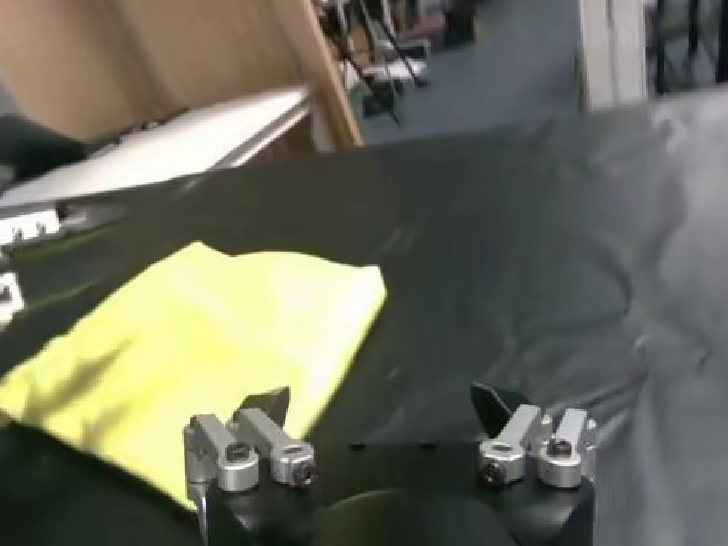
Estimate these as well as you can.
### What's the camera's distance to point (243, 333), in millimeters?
roughly 362 mm

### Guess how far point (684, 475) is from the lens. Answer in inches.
roughly 7.8 in

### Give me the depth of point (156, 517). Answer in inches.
roughly 11.5 in

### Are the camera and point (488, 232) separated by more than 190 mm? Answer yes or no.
yes

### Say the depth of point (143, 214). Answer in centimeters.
roughly 83.1 cm

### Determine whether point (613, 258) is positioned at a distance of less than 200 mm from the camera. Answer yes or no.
no

